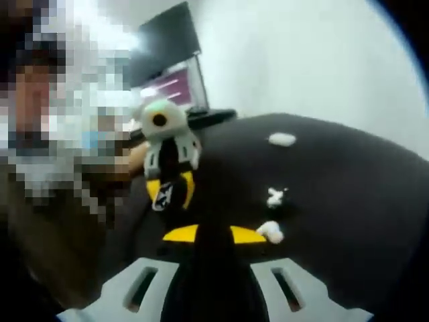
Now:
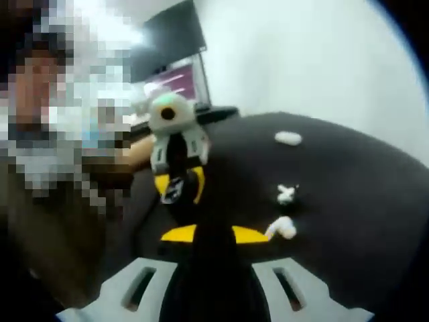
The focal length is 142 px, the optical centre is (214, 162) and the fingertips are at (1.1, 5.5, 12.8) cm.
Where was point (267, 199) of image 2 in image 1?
[259, 201]
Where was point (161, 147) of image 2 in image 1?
[153, 153]
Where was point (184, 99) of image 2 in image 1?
[175, 105]
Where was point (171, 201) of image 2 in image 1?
[161, 208]
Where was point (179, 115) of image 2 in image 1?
[171, 121]
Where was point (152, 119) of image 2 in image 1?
[145, 125]
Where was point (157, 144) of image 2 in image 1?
[150, 149]
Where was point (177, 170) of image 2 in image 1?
[169, 175]
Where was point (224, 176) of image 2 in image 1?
[216, 180]
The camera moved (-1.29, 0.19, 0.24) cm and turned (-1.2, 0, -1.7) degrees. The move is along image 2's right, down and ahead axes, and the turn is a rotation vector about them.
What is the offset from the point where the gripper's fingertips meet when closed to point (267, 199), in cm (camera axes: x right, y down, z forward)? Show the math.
Match in image 1: (259, 201)
Lens distortion: too large to triangulate
Depth by eye ≈ 15.7 cm
Right of the camera ≈ 6.4 cm
Down from the camera ≈ 4.5 cm
Offset = (right, down, depth) − fingertips = (6.4, 4.5, 15.7) − (1.1, 5.5, 12.8) = (5.3, -1.0, 2.9) cm
Between the fingers? no
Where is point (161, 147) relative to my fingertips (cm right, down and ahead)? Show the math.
Match in image 1: (153, 153)
Lens distortion: small
Corrected for the turn = (153, 153) rotated by (1.2, 0, 1.7) degrees = (153, 148)
Parallax in x = 153 − 161 = -8 px, too small to triangulate
Depth by eye ≈ 22.2 cm
Right of the camera ≈ -8.8 cm
Down from the camera ≈ -2.4 cm
Offset = (right, down, depth) − fingertips = (-8.8, -2.4, 22.2) − (1.1, 5.5, 12.8) = (-9.9, -7.9, 9.4) cm
Between the fingers? no
